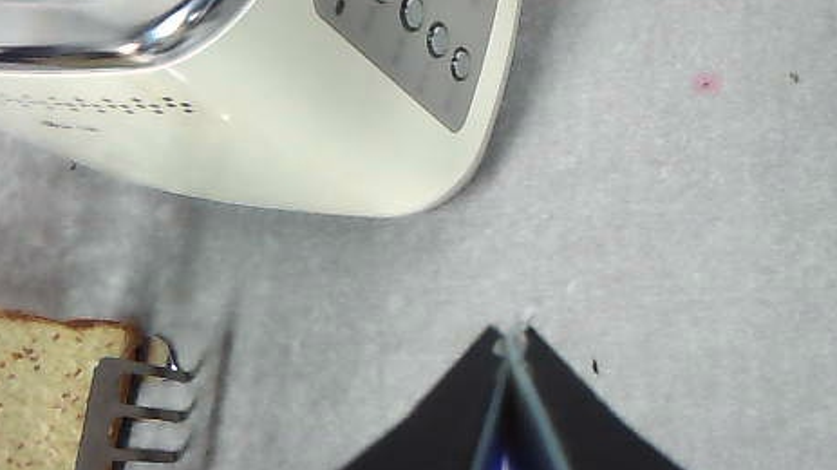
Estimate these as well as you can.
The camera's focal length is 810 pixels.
**Question:** Do you disagree or agree: the gripper isn't to the right of the bread near (x=13, y=371) in the wrist camera image.
**Answer:** disagree

**Question:** If the gripper's shell got scuffed by the bread near (x=13, y=371), which side, right or left in the camera's view, would the scuff least likely be on?
**Answer:** right

